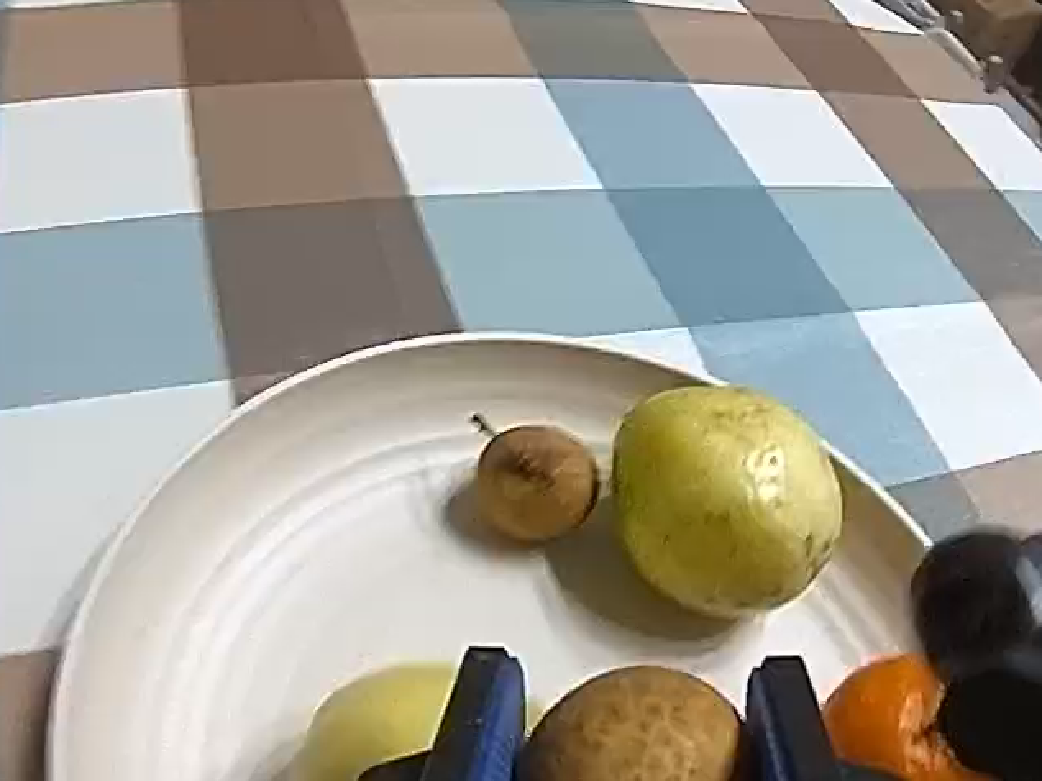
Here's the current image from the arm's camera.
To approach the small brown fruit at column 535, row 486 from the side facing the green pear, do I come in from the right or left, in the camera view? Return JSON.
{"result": "right"}
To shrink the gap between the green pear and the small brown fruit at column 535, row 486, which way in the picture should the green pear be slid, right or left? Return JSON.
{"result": "left"}
